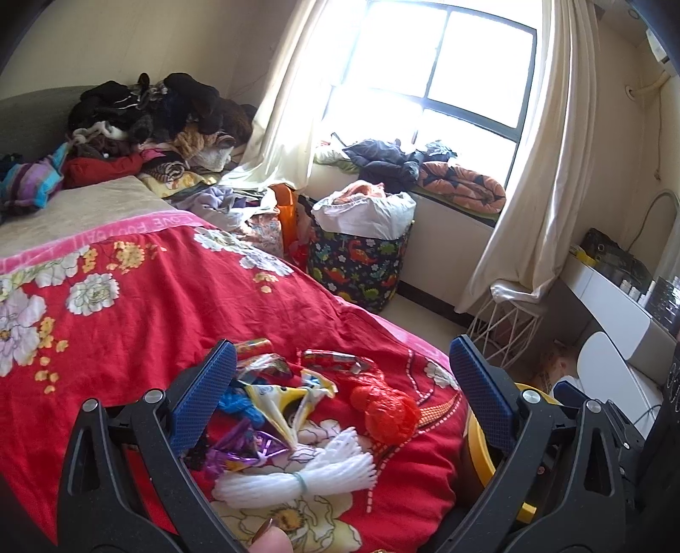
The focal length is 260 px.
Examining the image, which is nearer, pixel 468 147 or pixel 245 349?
pixel 245 349

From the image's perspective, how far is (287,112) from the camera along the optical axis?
1487 mm

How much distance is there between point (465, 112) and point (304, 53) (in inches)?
53.97

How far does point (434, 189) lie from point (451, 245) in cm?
33.8

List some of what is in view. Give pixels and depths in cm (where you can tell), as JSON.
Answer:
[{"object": "crumpled red plastic bag", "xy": [389, 411], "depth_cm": 22.5}, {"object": "red floral blanket", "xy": [141, 307], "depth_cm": 30.5}, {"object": "dinosaur-print hamper", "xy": [361, 255], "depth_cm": 123.5}, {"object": "yellow-white wrapper", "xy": [288, 400], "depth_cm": 23.9}, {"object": "white desk", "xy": [612, 307]}, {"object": "white foam net", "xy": [298, 477]}]

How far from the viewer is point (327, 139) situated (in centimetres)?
185.9

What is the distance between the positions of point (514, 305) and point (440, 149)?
1062mm

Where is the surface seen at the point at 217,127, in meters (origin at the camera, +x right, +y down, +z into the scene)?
(-0.768, -0.901, 1.345)

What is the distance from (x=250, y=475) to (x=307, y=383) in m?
0.14

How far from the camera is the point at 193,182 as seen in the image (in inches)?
54.57

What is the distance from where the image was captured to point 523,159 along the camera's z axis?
1008 mm

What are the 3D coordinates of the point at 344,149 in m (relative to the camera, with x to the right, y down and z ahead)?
(0.032, -0.874, 1.751)

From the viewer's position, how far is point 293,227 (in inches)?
67.43

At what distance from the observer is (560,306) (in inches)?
43.01

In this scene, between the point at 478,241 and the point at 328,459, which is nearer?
the point at 328,459

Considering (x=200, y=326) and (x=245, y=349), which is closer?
(x=245, y=349)

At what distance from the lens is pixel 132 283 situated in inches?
13.45

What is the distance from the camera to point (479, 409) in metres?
0.08
